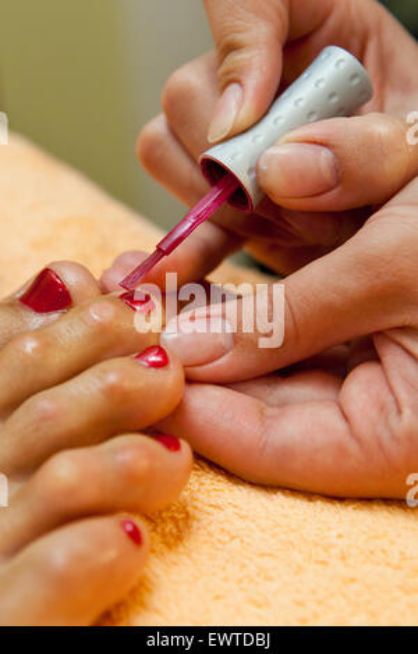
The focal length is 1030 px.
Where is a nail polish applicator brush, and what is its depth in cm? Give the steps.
Location: (245, 149)
Edge pixels: (123, 283), (354, 57)
Size in the image = sqrt((354 - 123)**2 + (283 - 57)**2) = 323 px
True size ~ 6.3 cm
Depth = focal length * true size / size in the image = 1030 * 6.3 / 323 = 20.1 cm
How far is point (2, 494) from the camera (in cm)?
17.2
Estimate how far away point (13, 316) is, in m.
0.199
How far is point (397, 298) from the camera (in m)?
0.192
